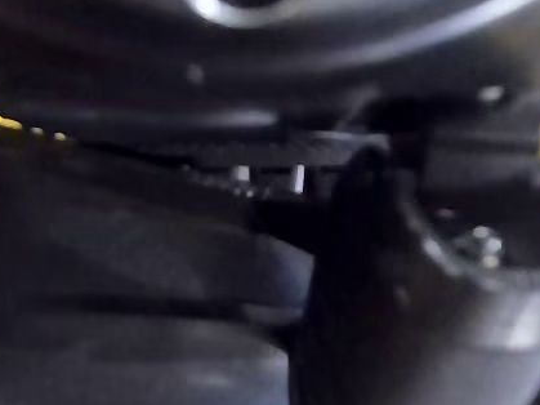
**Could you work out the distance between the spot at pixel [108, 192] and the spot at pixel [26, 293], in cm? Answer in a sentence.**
The vector from the spot at pixel [108, 192] to the spot at pixel [26, 293] has a length of 3.3 cm.

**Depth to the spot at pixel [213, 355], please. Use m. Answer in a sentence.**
The spot at pixel [213, 355] has a depth from the camera of 0.101 m.

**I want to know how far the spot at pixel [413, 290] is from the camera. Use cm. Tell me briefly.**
The spot at pixel [413, 290] sits 5.1 cm from the camera.

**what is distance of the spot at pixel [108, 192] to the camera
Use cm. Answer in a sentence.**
The spot at pixel [108, 192] appears at a camera distance of 9.5 cm.

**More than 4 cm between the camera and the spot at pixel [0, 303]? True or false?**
true

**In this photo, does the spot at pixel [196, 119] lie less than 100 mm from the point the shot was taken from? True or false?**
true

